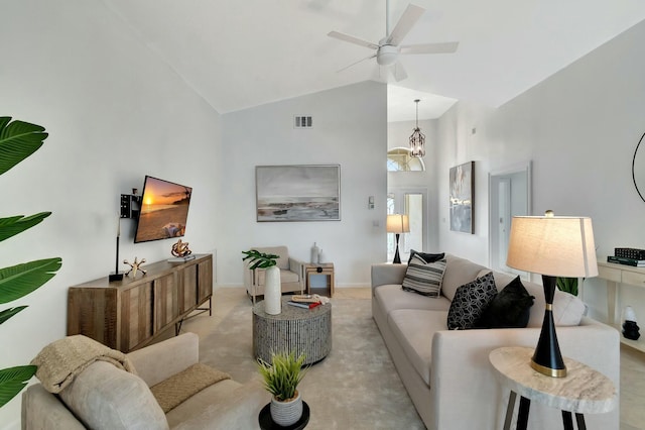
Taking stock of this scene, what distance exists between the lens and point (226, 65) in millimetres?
3840

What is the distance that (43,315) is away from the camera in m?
1.94

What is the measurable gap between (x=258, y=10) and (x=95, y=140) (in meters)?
1.97

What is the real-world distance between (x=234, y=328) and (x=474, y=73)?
4538mm

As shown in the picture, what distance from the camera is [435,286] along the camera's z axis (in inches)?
120

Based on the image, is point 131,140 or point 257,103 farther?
point 257,103

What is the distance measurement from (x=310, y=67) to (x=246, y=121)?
5.41ft

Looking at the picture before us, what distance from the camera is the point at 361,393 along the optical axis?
2.16 meters

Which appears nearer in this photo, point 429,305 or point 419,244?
point 429,305

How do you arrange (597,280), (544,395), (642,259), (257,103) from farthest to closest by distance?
(257,103), (597,280), (642,259), (544,395)

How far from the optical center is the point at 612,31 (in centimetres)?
293

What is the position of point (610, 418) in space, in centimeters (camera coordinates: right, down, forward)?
(151, 107, 154)

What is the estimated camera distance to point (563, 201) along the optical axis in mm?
3646

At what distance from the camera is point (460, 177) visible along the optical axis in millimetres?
6340

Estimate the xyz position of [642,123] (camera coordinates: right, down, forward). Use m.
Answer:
(3.00, -0.86, 2.75)

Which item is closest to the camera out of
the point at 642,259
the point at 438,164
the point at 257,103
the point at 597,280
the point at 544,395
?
the point at 544,395

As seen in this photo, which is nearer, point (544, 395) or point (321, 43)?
point (544, 395)

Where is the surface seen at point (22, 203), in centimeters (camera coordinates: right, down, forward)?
(-185, -7, 181)

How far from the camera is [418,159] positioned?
25.6 ft

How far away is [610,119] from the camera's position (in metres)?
3.03

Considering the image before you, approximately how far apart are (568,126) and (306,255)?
163 inches

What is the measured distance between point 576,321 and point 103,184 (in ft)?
11.6

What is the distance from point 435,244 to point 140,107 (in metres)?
7.02
